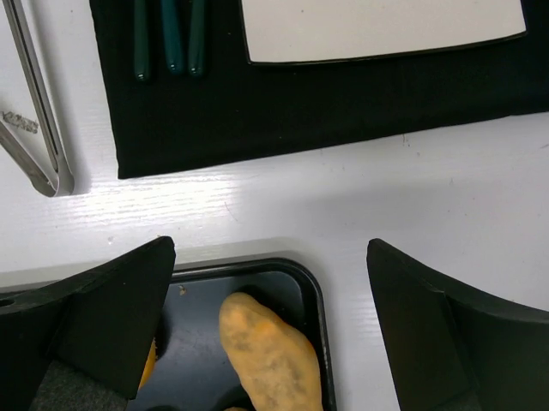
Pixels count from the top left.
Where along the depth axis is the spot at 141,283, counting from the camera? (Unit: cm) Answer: 11.7 centimetres
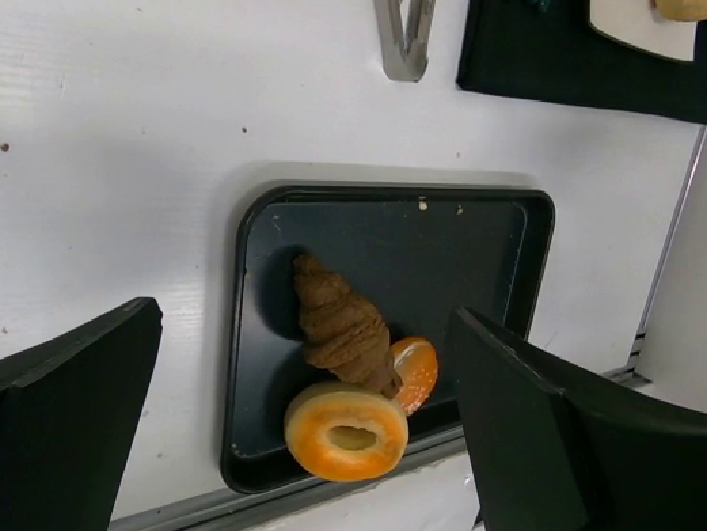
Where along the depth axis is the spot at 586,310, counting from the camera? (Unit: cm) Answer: 68.4 centimetres
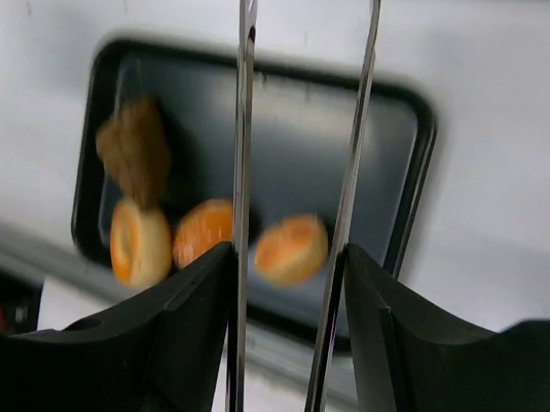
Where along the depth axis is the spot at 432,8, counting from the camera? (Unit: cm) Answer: 30.8 centimetres
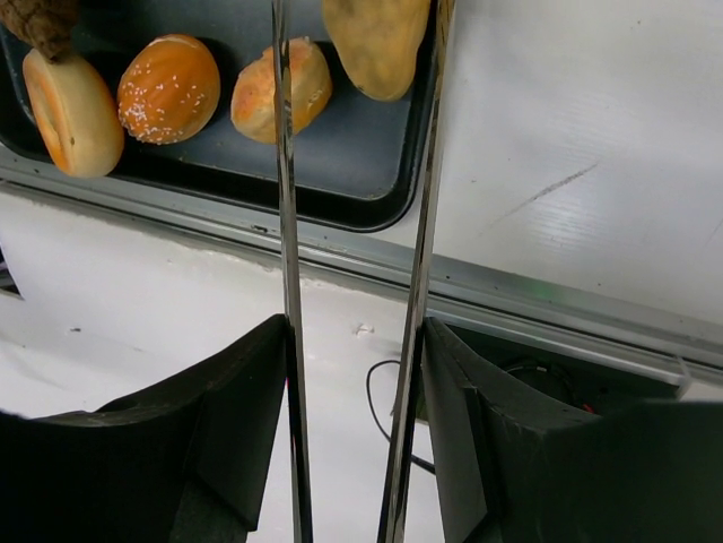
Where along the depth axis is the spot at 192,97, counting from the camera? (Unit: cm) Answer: 27.6 centimetres
